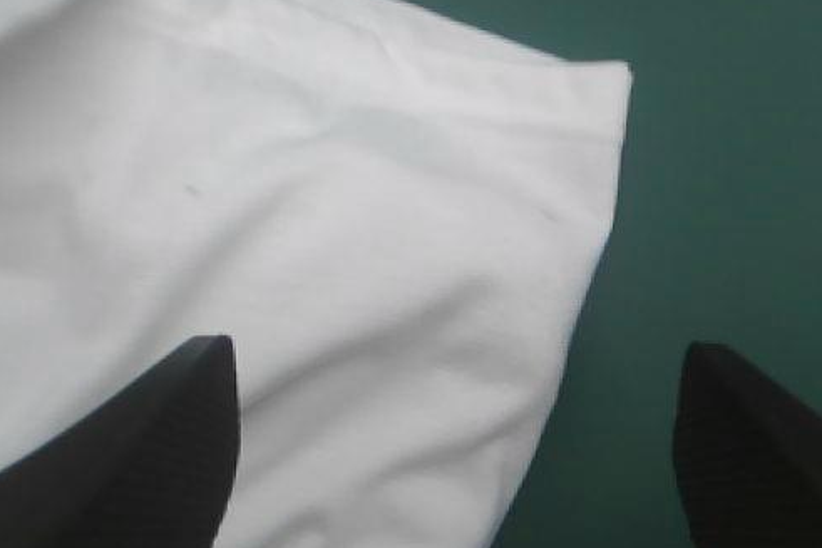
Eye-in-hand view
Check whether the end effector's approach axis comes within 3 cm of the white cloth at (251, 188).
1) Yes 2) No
2
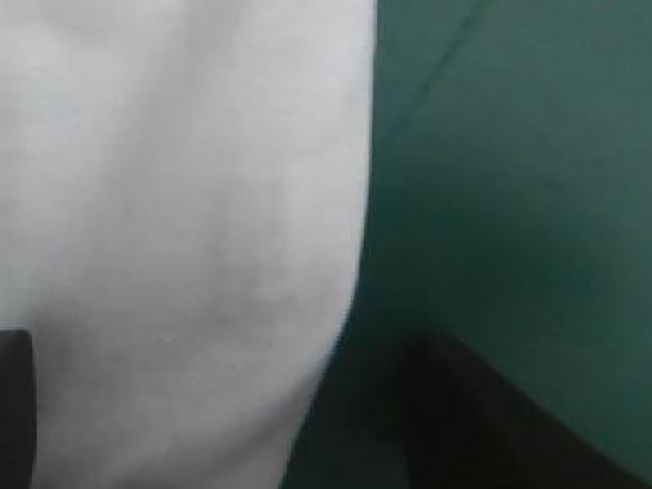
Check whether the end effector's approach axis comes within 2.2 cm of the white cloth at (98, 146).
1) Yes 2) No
2
